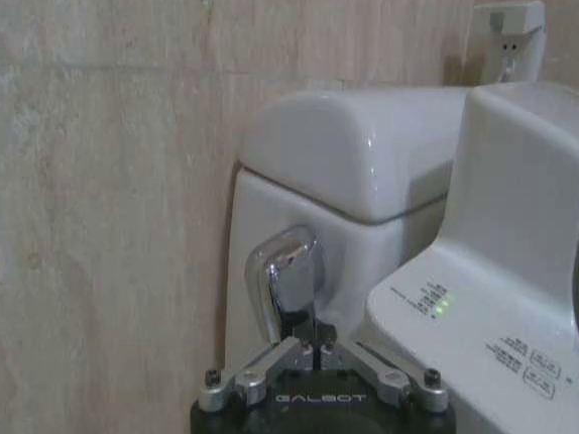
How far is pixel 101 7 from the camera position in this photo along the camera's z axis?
0.725 ft

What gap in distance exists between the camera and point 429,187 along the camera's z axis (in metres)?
0.247

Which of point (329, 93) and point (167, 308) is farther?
point (167, 308)

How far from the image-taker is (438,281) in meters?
0.182

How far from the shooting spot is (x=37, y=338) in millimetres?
216

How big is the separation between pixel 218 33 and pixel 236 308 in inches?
7.37

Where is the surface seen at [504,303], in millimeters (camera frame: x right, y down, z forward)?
(119, 36, 175)

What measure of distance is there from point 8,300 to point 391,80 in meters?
0.495

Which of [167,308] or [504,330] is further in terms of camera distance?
[167,308]

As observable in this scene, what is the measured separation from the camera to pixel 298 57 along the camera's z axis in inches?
14.13

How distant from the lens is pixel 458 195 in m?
0.203

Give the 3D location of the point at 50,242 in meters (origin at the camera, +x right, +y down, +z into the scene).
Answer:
(-0.155, 0.013, 0.217)

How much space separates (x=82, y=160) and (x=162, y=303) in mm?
105

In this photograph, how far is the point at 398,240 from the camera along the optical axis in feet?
0.753

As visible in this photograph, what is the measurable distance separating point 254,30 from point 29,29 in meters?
0.173

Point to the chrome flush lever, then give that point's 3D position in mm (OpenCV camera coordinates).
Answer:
(281, 281), at (-4, 27, 181)

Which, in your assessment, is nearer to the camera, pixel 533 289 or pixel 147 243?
pixel 533 289

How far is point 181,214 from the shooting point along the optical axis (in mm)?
282
